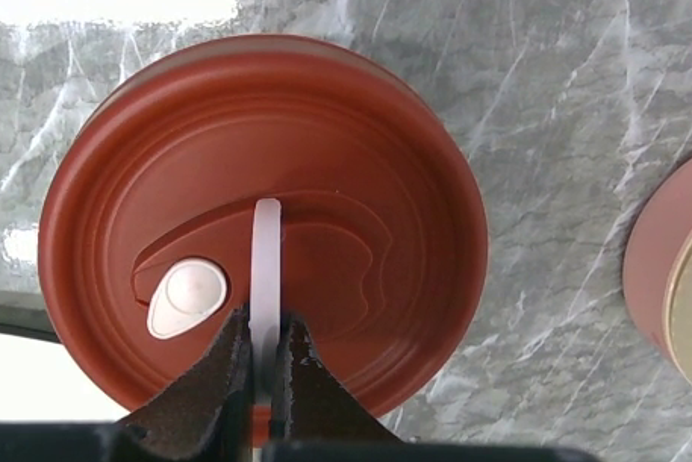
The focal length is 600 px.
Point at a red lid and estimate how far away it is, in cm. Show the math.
Pixel: (235, 120)
Edge pixels: (43, 217), (485, 228)
Span in pixels = sqrt((485 - 43)**2 + (228 - 217)**2) = 442 px
Actual span ~ 10.6 cm
Distance = focal length * actual span / span in pixels = 600 * 10.6 / 442 = 14.4 cm
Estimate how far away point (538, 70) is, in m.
0.238
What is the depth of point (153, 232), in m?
0.141
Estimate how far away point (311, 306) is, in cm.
15.1
